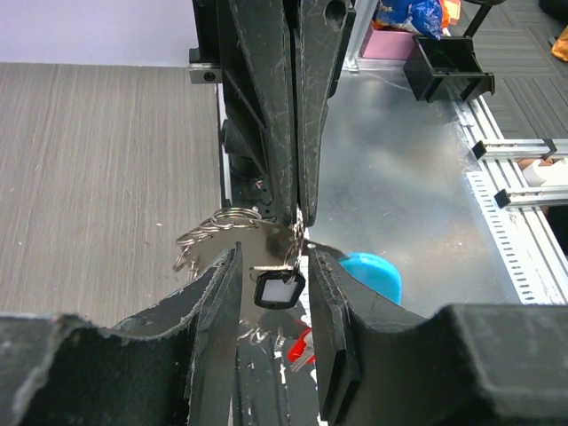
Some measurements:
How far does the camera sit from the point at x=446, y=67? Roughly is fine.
78 cm
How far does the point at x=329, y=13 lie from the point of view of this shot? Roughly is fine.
12 cm
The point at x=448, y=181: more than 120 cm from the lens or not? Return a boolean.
False
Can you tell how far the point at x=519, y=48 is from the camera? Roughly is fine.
239 cm
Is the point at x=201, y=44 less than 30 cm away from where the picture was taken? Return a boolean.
True
